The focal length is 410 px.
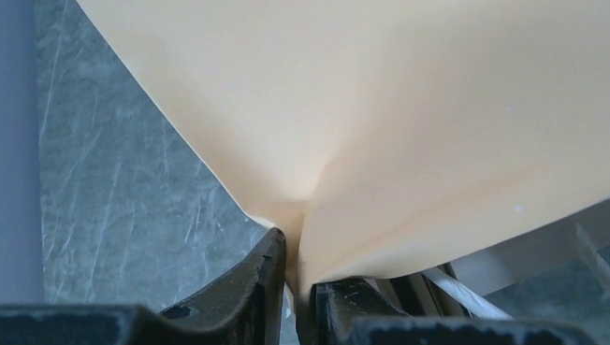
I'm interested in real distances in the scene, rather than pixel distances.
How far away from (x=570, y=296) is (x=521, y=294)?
0.072 ft

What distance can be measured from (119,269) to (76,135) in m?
0.14

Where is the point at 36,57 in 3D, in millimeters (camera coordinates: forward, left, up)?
(431, 280, 120)

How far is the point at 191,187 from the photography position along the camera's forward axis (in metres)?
0.32

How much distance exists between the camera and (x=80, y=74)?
392mm

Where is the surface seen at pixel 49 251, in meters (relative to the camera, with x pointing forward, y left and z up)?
(0.426, 0.269, -0.083)

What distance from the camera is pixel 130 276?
0.36 meters

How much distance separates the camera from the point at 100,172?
38.0 cm

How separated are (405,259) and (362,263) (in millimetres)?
14

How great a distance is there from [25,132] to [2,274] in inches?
5.88

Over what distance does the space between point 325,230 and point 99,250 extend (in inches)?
12.70

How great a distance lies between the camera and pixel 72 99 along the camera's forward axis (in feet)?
1.31

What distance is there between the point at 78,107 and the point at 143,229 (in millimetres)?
144

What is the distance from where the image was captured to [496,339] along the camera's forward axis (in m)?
0.03

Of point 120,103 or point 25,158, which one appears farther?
point 25,158

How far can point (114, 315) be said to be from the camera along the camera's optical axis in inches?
1.33

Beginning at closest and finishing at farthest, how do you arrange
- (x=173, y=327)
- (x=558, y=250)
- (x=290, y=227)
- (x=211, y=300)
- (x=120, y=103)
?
(x=173, y=327)
(x=211, y=300)
(x=290, y=227)
(x=558, y=250)
(x=120, y=103)

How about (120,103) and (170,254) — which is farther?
(120,103)

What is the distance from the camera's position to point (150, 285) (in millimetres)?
348

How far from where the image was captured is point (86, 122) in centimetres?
38.8

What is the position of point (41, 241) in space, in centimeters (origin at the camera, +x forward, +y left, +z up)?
(43.6, 28.3, -7.5)

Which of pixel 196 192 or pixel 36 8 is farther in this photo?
pixel 36 8

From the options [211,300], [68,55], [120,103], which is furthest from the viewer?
[68,55]
